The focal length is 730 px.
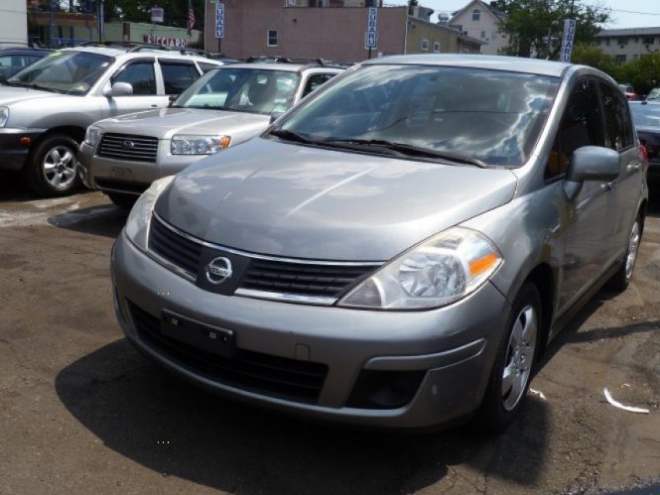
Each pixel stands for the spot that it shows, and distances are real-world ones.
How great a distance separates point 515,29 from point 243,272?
71.7 metres

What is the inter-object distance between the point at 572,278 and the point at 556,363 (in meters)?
0.67

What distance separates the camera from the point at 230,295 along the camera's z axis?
2.93m

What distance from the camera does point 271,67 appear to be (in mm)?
8361

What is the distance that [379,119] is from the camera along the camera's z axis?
4175 mm

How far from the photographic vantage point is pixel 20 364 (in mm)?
3914

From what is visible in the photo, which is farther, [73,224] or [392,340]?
[73,224]

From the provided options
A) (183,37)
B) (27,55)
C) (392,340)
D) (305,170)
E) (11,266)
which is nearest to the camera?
(392,340)

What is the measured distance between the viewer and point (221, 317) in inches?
114

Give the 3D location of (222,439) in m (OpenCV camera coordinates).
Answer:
(-0.47, 0.85, 3.24)

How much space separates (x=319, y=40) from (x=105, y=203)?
45.1 metres

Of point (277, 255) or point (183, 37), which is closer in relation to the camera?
point (277, 255)

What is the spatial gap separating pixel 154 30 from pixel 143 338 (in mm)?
52922

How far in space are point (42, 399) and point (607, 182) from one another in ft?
10.9

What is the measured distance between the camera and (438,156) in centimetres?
374

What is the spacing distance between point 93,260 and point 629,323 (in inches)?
165

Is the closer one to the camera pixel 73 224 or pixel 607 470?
pixel 607 470

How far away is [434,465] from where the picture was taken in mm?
3140

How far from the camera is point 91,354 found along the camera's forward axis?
408 centimetres

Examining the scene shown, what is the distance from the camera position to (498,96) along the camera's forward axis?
160 inches

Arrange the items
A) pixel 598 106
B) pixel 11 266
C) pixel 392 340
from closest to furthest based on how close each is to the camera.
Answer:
pixel 392 340 → pixel 598 106 → pixel 11 266

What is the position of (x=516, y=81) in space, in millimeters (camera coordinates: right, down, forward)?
(1084, -963, 4180)

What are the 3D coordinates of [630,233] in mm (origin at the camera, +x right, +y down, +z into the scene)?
(2347, -108, 5590)
